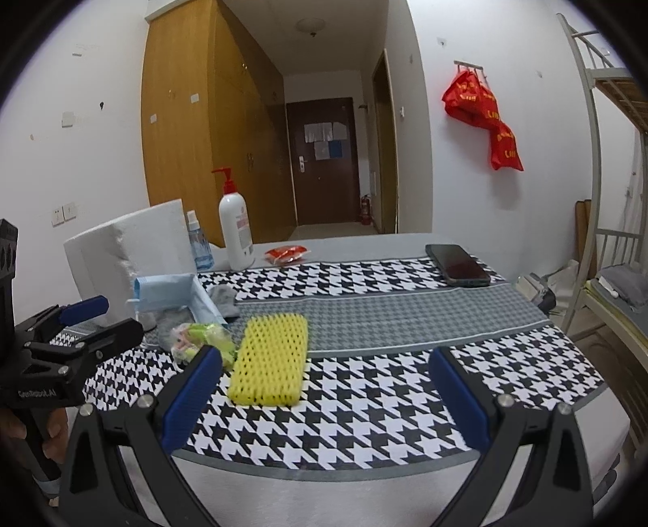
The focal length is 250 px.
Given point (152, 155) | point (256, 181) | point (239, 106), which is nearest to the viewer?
point (152, 155)

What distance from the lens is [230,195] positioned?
41.7 cm

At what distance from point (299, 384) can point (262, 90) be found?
297.2 centimetres

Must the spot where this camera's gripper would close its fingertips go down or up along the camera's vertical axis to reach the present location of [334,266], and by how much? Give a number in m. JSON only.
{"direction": "up", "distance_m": 0.053}

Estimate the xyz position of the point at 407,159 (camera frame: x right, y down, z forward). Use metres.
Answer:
(0.599, -0.840, 1.579)

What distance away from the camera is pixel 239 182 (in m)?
1.730

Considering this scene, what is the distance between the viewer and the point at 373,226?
3.572m

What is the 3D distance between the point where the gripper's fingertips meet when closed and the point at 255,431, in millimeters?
104

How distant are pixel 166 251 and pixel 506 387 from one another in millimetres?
463

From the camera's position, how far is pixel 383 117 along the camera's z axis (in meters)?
2.289

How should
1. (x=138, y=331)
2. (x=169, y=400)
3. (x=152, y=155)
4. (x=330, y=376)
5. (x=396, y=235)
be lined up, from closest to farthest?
1. (x=169, y=400)
2. (x=138, y=331)
3. (x=330, y=376)
4. (x=396, y=235)
5. (x=152, y=155)

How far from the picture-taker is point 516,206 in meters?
1.176

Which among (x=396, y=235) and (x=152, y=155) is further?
(x=152, y=155)

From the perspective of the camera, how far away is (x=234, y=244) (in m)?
0.438

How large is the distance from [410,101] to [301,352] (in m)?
1.687

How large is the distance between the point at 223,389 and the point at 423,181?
1.502 metres

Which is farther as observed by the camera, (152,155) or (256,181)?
(256,181)

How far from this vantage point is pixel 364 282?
1.219 ft

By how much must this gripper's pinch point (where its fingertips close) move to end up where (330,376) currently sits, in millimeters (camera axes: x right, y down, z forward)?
(4, 54, 81)

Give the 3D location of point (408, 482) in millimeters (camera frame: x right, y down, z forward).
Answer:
(53, 131, 110)

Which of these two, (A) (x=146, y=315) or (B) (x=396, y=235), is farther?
(B) (x=396, y=235)

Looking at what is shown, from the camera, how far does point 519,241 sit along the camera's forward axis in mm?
1265

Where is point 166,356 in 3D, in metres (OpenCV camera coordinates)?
(-0.188, 0.096, 0.241)

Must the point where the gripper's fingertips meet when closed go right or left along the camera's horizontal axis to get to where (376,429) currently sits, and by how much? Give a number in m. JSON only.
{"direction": "right", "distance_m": 0.037}

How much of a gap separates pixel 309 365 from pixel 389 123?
2.818 m

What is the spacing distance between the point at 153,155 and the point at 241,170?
0.721m

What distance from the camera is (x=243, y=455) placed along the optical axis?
0.138 m
